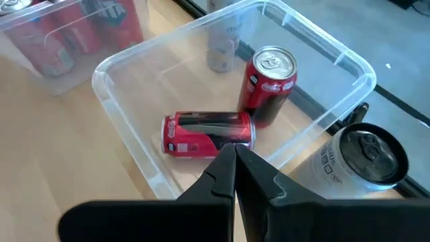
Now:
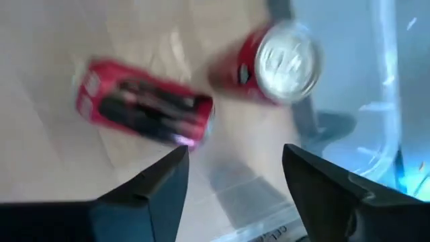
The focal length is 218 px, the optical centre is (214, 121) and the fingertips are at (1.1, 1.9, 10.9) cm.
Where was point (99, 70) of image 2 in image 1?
[171, 119]
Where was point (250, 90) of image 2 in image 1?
[262, 86]
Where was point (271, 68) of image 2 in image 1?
[266, 69]
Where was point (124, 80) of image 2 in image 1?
[187, 118]
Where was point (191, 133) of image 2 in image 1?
[243, 136]
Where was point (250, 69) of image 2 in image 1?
[255, 74]
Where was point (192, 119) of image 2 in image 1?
[240, 127]
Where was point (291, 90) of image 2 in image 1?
[285, 74]
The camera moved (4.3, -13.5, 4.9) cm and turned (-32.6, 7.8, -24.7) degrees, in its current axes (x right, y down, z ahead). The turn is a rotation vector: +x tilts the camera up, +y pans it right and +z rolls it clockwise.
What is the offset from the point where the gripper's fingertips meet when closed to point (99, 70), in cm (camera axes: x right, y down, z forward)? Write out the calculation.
Same point in image 1: (171, 119)
Lens distortion: small
Without the rotation = (171, 119) rotated by (32.6, -7.8, 24.7) degrees = (164, -53)
Disparity in y = -53 − 70 = -123 px
Pixels from centre = -53 − 121 = -174 px
Depth = (focal length × move down − pixels from centre × move ahead) / disparity = (218 × (-13.5) − (-174) × 4.9) / (-123) = (-2943 − (-852.6)) / (-123) = -2090.4 / (-123) = 17.0 cm
Right of the camera = (x − centre x) × depth / focal length = (99 − 214) × 17.0 / 218 = -9.0 cm
Down from the camera = (y − centre y) × depth / focal length = (70 − 121) × 17.0 / 218 = -4.0 cm
From the fingertips = (right, down, depth) − fingertips = (-9.0, -4.0, 17.0) − (1.1, 1.9, 10.9) = (-10.1, -5.9, 6.1) cm
Between the fingers? no
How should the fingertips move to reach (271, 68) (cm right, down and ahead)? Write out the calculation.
Same point in image 1: (266, 69)
Lens distortion: small
Without the rotation = (266, 69) rotated by (32.6, -7.8, 24.7) degrees = (301, -60)
Disparity in y = -60 − 68 = -128 px
Pixels from centre = -60 − 121 = -181 px
Depth = (focal length × move down − pixels from centre × move ahead) / disparity = (218 × (-13.5) − (-181) × 4.9) / (-128) = (-2943 − (-886.9)) / (-128) = -2056.1 / (-128) = 16.1 cm
Right of the camera = (x − centre x) × depth / focal length = (271 − 214) × 16.1 / 218 = 4.2 cm
Down from the camera = (y − centre y) × depth / focal length = (68 − 121) × 16.1 / 218 = -3.9 cm
From the fingertips = (right, down, depth) − fingertips = (4.2, -3.9, 16.1) − (1.1, 1.9, 10.9) = (3.1, -5.8, 5.2) cm
Between the fingers? no
